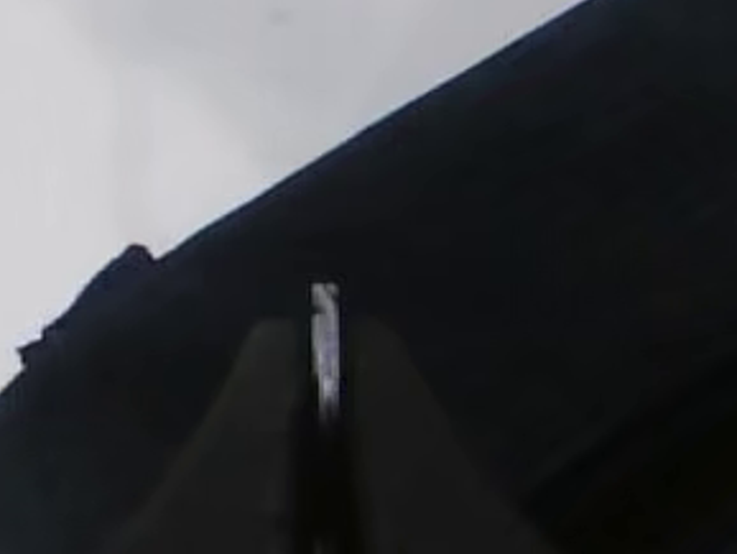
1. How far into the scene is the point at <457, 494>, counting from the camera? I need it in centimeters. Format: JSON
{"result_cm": 9.0}
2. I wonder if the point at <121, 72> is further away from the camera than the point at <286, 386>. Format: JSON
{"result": true}
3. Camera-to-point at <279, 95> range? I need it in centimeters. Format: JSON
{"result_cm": 40.6}
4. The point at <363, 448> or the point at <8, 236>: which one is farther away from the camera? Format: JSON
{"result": "point at <8, 236>"}
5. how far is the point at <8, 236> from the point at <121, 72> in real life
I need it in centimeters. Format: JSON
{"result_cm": 6.9}
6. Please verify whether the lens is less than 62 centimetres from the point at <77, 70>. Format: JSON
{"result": true}
